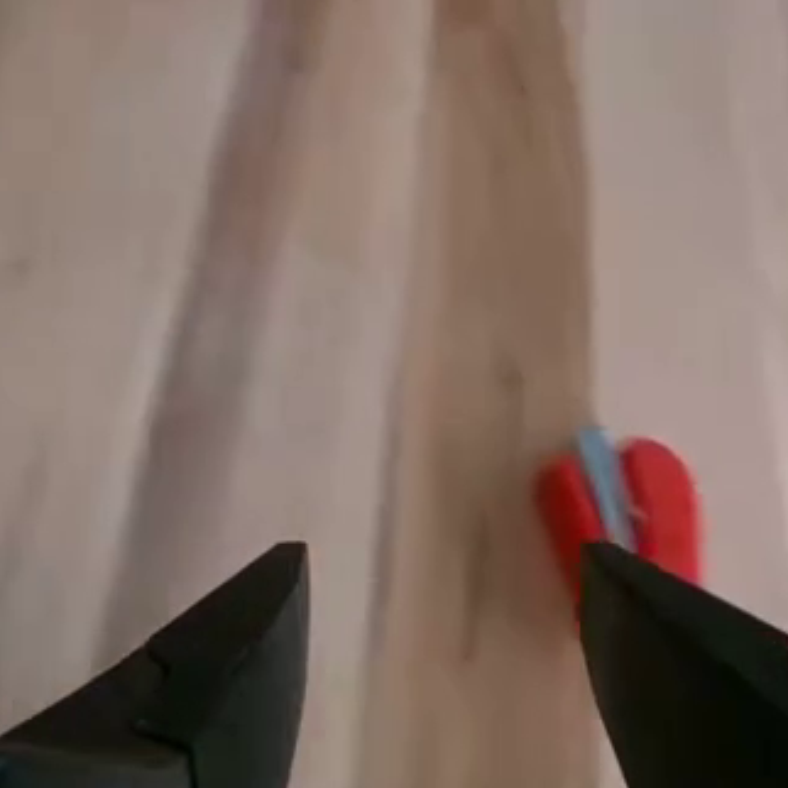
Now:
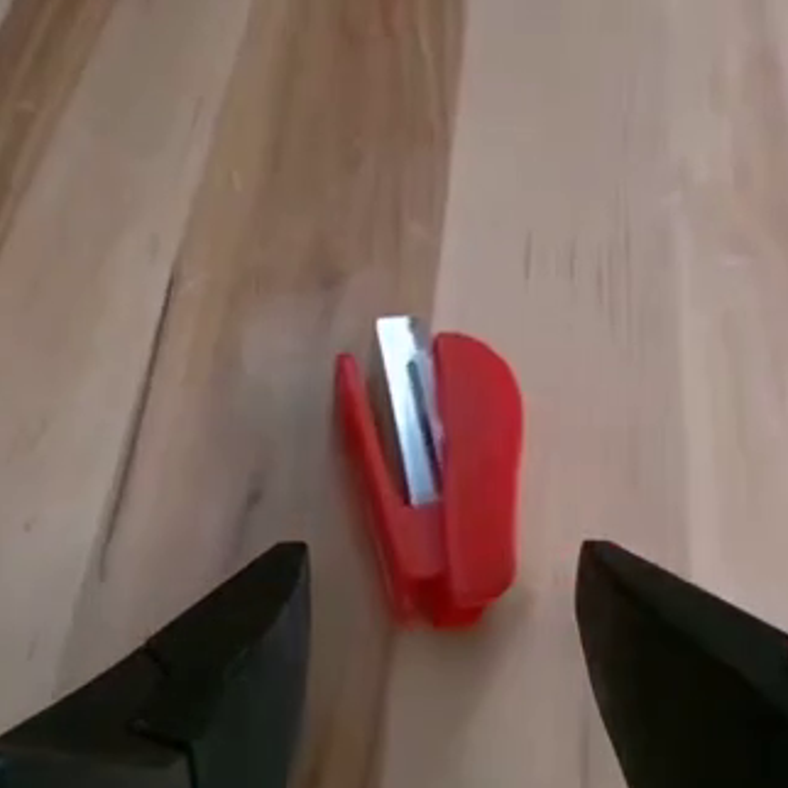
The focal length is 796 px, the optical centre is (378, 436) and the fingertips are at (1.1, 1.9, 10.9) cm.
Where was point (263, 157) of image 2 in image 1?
[446, 273]
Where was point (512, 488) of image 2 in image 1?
[695, 562]
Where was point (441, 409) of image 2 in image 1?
[639, 500]
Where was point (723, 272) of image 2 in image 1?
out of view
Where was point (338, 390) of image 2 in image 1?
[539, 475]
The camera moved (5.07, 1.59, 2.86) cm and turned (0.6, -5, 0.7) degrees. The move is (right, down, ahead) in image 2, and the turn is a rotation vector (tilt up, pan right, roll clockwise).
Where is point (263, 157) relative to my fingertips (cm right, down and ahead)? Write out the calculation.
In image 1: (446, 273)
Lens distortion: small
With the camera's turn undone = (446, 273) rotated by (-0.6, 5, -0.7) degrees = (514, 279)
Disparity in x = 514 − 263 = 251 px
Pixels from centre = 514 − 378 = 136 px
Depth = (focal length × move right − pixels from centre × move ahead) / disparity = (796 × 5.07 − 136 × 2.86) / 251 = (4035.72 − 388.96) / 251 = 3646.76 / 251 = 14.5 cm
Right of the camera = (x − centre x) × depth / focal length = (263 − 378) × 14.5 / 796 = -2.1 cm
Down from the camera = (y − centre y) × depth / focal length = (157 − 436) × 14.5 / 796 = -5.1 cm
From the fingertips = (right, down, depth) − fingertips = (-2.1, -5.1, 14.5) − (1.1, 1.9, 10.9) = (-3.2, -7.0, 3.6) cm
Between the fingers? no
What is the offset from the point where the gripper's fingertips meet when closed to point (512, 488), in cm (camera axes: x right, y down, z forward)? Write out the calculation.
In image 1: (695, 562)
Lens distortion: small
With the camera's turn undone = (695, 562) rotated by (-0.6, 5, -0.7) degrees = (781, 571)
Disparity in x = 781 − 512 = 269 px
Pixels from centre = 781 − 378 = 403 px
Depth = (focal length × move right − pixels from centre × move ahead) / disparity = (796 × 5.07 − 403 × 2.86) / 269 = (4035.72 − 1152.58) / 269 = 2883.14 / 269 = 10.7 cm
Right of the camera = (x − centre x) × depth / focal length = (512 − 378) × 10.7 / 796 = 1.8 cm
Down from the camera = (y − centre y) × depth / focal length = (488 − 436) × 10.7 / 796 = 0.7 cm
From the fingertips = (right, down, depth) − fingertips = (1.8, 0.7, 10.7) − (1.1, 1.9, 10.9) = (0.7, -1.2, -0.2) cm
Between the fingers? maybe
